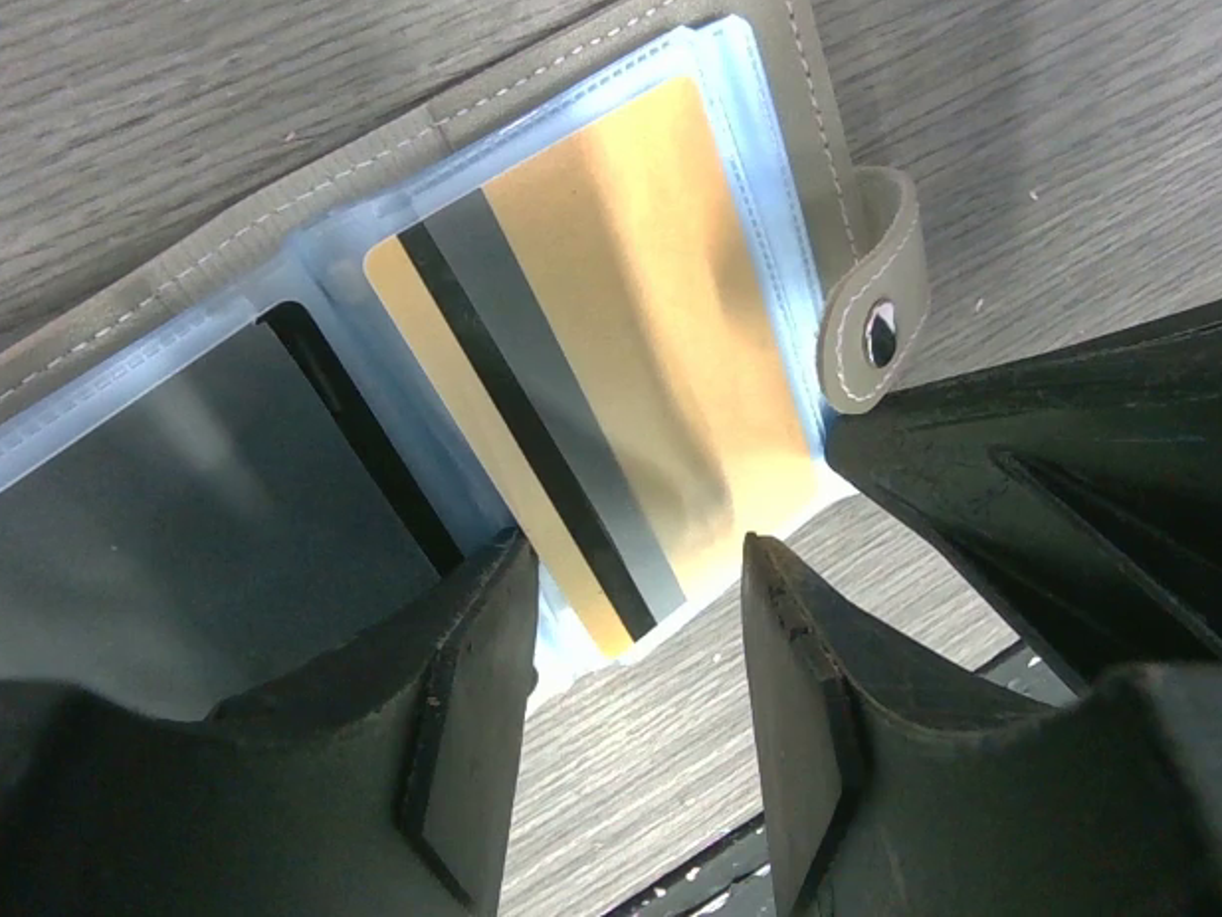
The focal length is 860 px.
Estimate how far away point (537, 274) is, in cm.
12.3
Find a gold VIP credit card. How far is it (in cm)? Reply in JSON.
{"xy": [573, 288], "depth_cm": 12.6}
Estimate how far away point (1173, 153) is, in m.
0.183
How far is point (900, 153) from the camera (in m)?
0.153
